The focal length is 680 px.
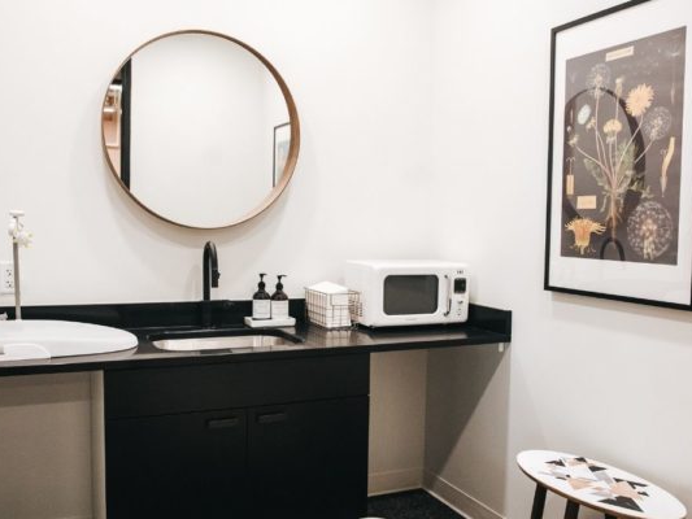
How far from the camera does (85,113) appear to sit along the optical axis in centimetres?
240

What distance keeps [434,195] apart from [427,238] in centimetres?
19

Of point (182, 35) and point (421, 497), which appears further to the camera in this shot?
point (421, 497)

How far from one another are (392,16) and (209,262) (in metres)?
1.32

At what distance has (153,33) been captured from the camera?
2476mm

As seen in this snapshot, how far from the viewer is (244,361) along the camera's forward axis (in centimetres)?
211

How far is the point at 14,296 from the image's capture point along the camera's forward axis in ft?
7.45

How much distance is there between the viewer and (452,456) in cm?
289

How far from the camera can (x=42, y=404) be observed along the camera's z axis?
95.6 inches

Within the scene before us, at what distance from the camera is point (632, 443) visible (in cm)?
205

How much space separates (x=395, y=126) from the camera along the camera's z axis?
2919 mm

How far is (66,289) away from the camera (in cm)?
241

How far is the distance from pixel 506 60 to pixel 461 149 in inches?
16.1

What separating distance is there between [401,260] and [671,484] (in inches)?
54.2

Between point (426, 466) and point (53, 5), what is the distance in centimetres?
239

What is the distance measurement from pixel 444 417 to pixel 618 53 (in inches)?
64.2

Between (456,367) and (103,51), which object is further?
(456,367)

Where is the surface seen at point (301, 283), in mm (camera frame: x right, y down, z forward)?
(-181, 99, 2782)

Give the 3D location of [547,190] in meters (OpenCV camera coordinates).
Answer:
(0.69, -0.24, 2.33)

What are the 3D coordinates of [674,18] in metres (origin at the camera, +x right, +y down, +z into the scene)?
(0.91, -0.67, 1.88)
